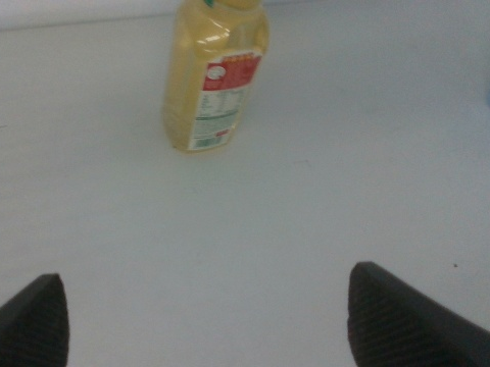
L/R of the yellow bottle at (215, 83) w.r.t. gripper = right
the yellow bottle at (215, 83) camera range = 333 millimeters
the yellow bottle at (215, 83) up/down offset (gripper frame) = 21 millimeters up
